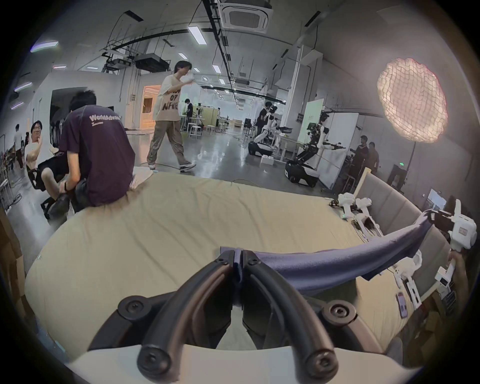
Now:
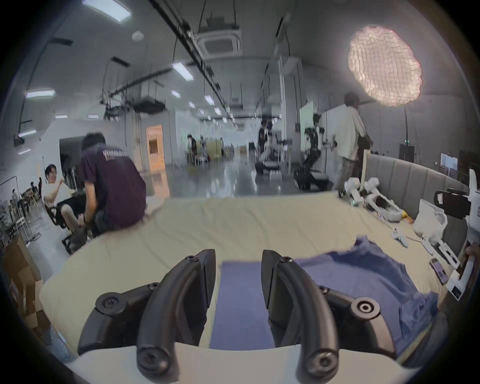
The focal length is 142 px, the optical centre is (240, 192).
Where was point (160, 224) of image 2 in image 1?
[146, 205]
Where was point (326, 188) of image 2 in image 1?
[314, 185]
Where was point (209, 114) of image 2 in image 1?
[212, 82]
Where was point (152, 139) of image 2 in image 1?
[148, 97]
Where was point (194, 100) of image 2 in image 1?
[200, 65]
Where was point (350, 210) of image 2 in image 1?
[340, 224]
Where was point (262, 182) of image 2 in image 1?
[252, 163]
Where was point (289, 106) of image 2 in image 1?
[297, 96]
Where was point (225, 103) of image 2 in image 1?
[231, 75]
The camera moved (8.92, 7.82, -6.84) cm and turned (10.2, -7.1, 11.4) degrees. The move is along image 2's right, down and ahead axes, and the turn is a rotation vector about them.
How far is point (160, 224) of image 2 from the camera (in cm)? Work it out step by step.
In image 1: (146, 205)
Lens distortion: too large to triangulate
Estimated depth ≈ 68.1 cm
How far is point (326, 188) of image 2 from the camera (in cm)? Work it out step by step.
In image 1: (314, 185)
Lens distortion: too large to triangulate
Estimated depth ≈ 254.6 cm
